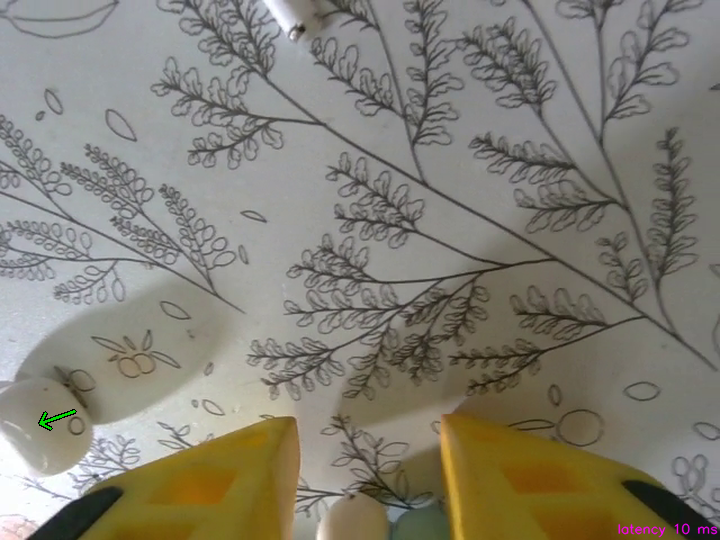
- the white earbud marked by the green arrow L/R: Left.
